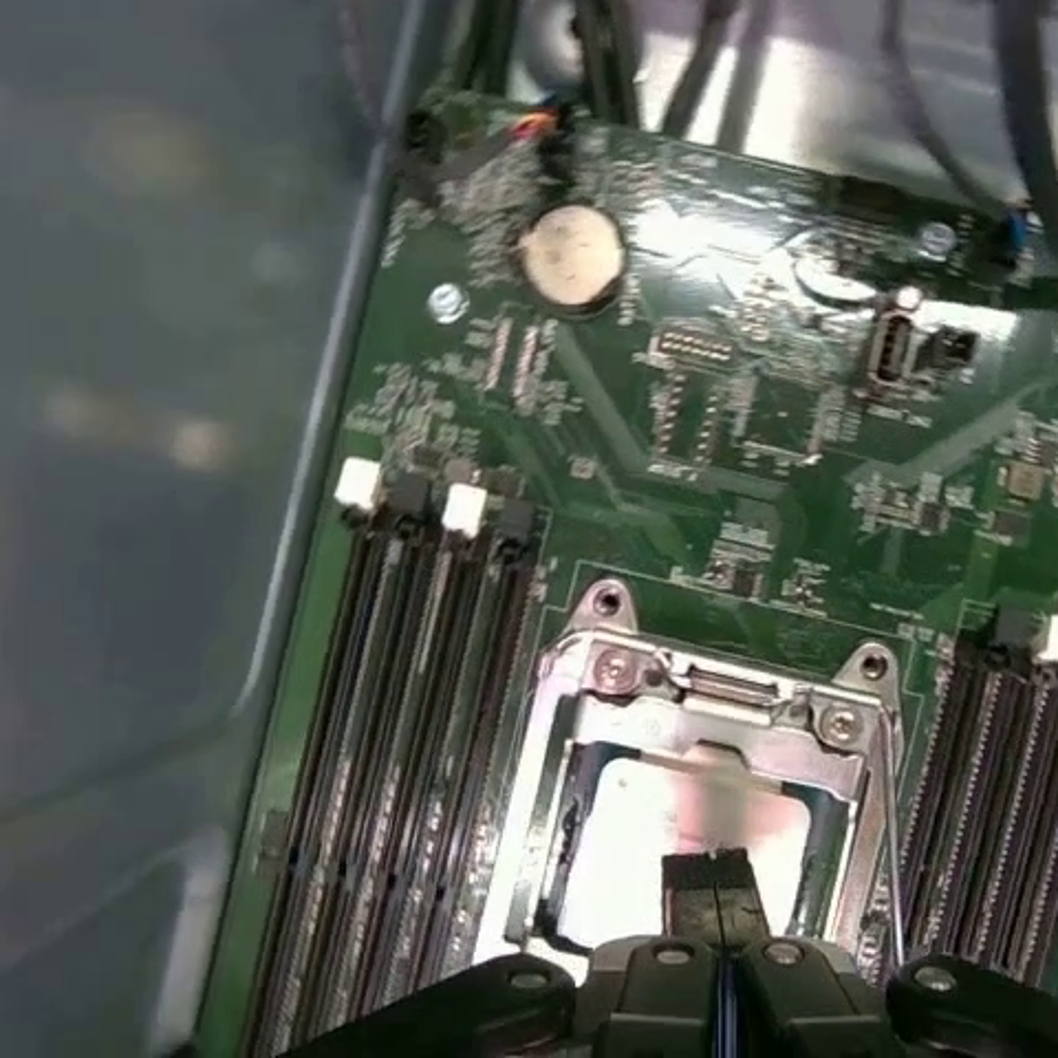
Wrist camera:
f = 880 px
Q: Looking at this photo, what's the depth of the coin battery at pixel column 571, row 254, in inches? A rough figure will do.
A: It's 7 in away.
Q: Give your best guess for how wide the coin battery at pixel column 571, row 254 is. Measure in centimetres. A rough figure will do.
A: I'd estimate 2 cm.
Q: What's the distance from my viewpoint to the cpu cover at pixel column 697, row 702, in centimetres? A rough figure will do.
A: I'd say 17 cm.
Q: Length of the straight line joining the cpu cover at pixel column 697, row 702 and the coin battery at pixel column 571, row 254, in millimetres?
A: About 92 mm, straight-line.
